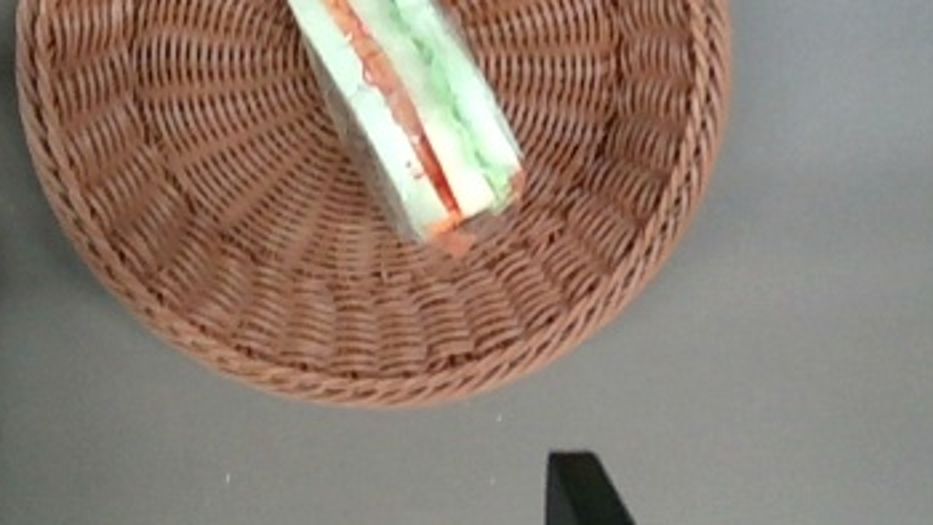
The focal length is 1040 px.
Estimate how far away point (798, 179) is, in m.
0.49
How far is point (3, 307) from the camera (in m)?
0.50
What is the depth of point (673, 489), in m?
0.52
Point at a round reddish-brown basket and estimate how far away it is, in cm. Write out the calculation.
Pixel: (113, 131)
Edges: (17, 54), (729, 54)
Apparent span = 729 - 17 = 712 px
Physical span: about 29.0 cm
Distance from the camera = focal length * physical span / apparent span = 1040 * 29.0 / 712 = 42.4 cm
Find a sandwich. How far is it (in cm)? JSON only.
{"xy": [395, 81], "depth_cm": 38.6}
